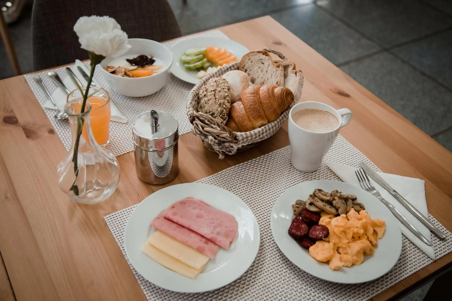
[request] does the glass vase sit further than 2 m away from the lens
True or false?
[reply] false
[request] does the white plate with ham and cheese at (192, 238) sit further than 2 m away from the lens
True or false?
[reply] false
[request] does the woven white placemat at (124, 104) sit further than 0.76 m away from the lens
True or false?
[reply] true
[request] does the breakfast plate at (214, 266) sit further than 0.4 m away from the lens
True or false?
[reply] true
[request] does the spot at (100, 251) sit further than 2 m away from the lens
True or false?
[reply] false
